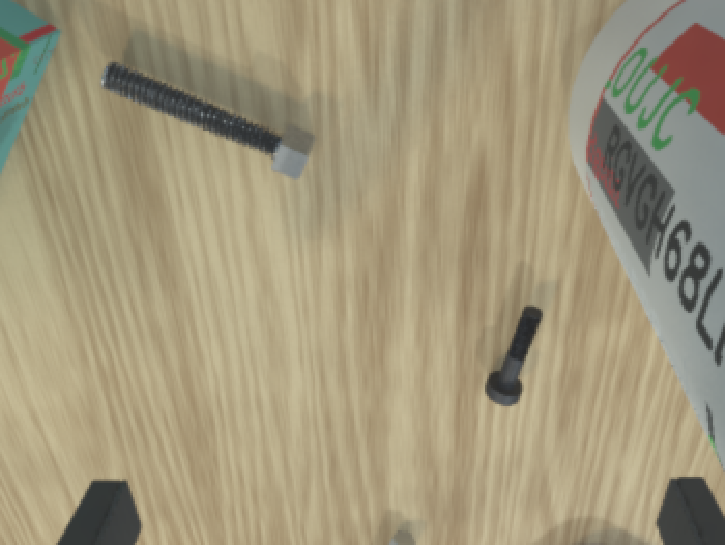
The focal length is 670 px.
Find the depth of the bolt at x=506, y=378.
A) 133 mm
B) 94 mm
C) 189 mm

A

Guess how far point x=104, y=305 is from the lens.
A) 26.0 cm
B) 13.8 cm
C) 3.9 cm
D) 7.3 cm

B

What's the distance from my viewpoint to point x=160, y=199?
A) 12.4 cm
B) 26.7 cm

A

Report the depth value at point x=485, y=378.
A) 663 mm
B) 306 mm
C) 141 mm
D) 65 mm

C

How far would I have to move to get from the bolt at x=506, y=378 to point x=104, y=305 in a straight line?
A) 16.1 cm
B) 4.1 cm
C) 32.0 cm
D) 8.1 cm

D

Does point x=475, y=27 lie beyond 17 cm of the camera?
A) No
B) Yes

A

